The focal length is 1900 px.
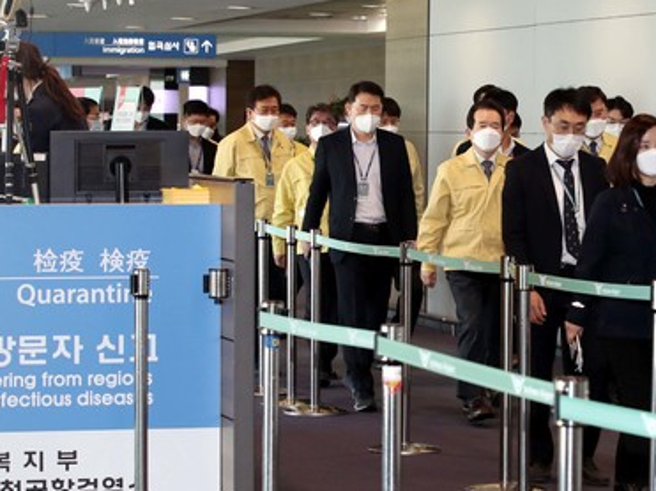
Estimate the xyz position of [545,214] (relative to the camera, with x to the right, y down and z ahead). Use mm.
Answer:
(969, -138, 8459)

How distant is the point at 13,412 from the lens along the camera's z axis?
649 cm

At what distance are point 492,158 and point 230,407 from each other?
390cm

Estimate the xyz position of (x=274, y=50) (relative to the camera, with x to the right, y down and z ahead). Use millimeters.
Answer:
(-870, -3208, 31299)

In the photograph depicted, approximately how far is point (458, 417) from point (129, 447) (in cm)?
432

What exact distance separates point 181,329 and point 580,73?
697 centimetres

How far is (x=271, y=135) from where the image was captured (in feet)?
40.7

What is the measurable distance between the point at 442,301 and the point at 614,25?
3.57 meters

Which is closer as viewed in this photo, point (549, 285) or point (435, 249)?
point (549, 285)

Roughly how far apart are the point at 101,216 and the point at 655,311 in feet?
6.76

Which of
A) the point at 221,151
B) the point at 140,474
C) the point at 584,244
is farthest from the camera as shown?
the point at 221,151

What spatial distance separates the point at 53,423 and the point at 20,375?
0.66 ft

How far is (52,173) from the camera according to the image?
711cm

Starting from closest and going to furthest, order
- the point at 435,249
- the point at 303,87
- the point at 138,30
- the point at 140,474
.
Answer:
the point at 140,474 → the point at 435,249 → the point at 138,30 → the point at 303,87

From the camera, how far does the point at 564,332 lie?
8.06 m

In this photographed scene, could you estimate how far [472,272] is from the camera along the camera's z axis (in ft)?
32.0

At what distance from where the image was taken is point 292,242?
36.3 ft

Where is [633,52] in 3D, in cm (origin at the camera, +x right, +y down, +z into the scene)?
(199, -126, 1233)

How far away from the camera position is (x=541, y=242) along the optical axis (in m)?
8.49

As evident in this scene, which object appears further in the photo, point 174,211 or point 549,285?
point 549,285

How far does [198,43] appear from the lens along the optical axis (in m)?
21.4

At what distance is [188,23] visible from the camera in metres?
24.1
